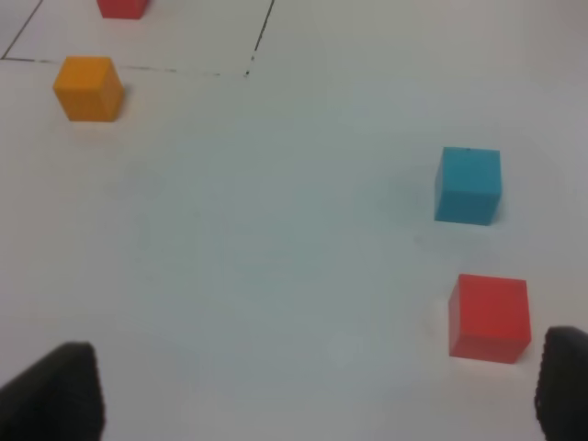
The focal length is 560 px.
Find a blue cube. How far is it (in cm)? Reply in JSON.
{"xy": [468, 186], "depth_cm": 39.5}
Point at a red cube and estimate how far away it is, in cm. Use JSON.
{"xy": [491, 317], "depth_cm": 33.7}
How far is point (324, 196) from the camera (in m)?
0.438
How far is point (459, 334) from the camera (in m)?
0.336
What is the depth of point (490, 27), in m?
0.556
